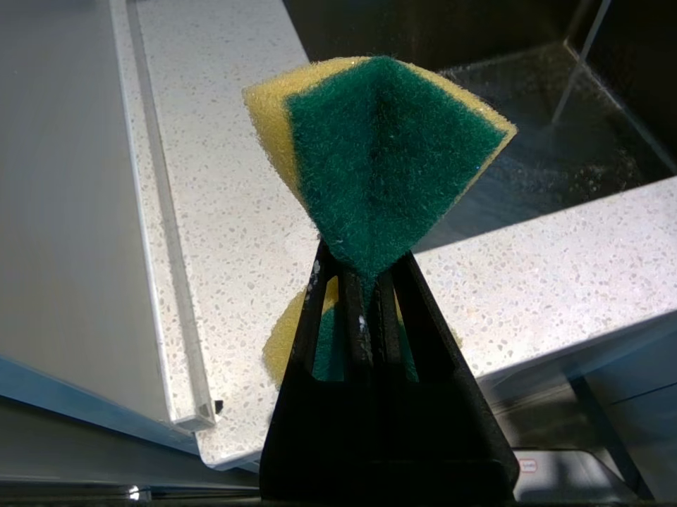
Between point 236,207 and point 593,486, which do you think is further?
point 593,486

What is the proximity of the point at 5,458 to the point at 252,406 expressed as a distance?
0.149 metres

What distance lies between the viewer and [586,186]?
59.6 cm

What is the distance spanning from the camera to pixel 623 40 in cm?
64.5

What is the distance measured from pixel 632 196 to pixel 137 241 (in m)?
0.370

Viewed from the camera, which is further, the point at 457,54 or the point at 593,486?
the point at 593,486

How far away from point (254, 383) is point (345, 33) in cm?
48.7

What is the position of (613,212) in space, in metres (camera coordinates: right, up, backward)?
(0.212, 0.032, -0.359)

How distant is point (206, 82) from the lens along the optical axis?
43.6cm

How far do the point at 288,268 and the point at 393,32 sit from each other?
17.31 inches

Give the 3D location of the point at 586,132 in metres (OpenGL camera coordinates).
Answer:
(0.343, 0.168, -0.646)

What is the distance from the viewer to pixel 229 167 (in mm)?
383

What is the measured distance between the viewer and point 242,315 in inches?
12.57

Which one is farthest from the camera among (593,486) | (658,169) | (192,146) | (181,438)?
(593,486)

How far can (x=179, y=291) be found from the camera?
0.983 feet

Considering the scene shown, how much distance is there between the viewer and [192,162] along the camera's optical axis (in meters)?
0.386

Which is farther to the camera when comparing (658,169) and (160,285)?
(658,169)

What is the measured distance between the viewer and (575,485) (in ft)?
2.734

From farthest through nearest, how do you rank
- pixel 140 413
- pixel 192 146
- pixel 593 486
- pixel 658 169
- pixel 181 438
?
pixel 593 486 → pixel 658 169 → pixel 192 146 → pixel 181 438 → pixel 140 413

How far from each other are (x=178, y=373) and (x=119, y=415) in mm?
62

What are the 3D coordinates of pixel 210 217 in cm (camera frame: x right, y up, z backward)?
(-10.1, 2.8, -35.8)

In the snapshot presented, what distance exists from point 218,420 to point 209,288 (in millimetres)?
93

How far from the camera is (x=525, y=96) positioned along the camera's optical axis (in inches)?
26.56
